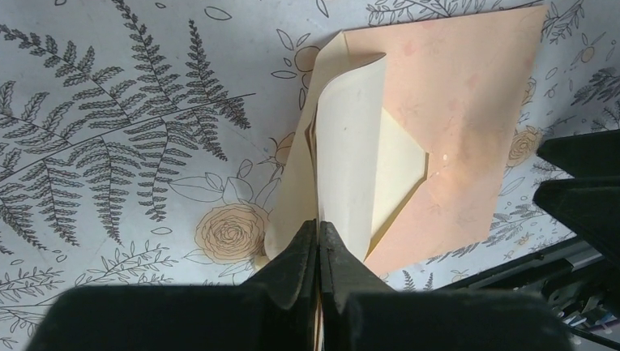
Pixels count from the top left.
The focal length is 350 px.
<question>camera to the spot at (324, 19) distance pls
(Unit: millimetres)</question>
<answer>About 149mm from the camera.</answer>
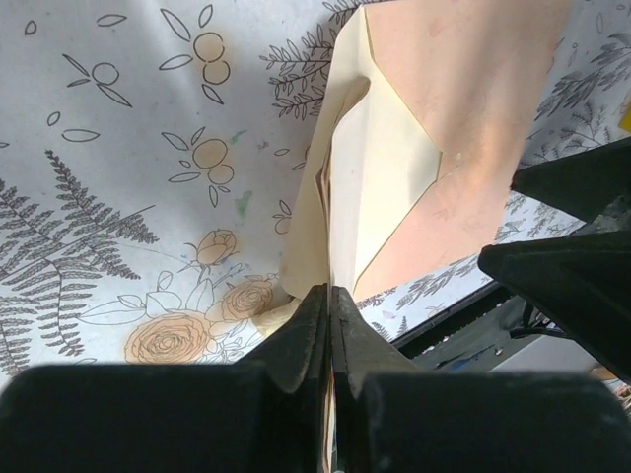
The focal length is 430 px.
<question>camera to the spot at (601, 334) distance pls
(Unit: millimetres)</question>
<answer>About 167mm from the camera.</answer>
